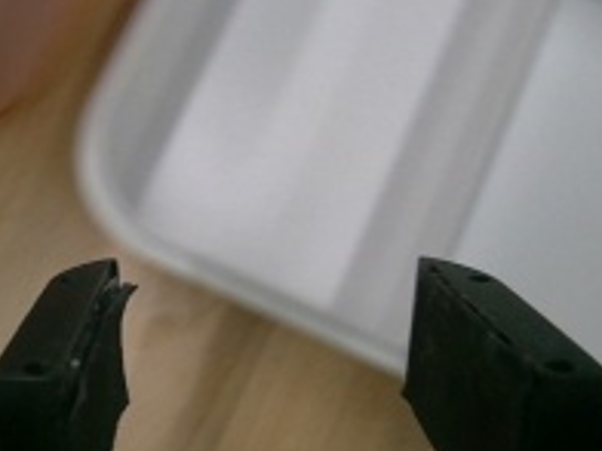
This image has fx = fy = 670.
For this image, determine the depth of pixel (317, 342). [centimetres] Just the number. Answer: 15.8
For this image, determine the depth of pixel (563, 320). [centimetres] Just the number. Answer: 16.8
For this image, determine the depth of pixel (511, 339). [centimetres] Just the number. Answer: 8.0
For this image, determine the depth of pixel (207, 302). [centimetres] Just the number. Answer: 15.7
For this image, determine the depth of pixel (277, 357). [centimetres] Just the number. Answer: 15.6
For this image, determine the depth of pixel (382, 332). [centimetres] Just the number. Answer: 16.0
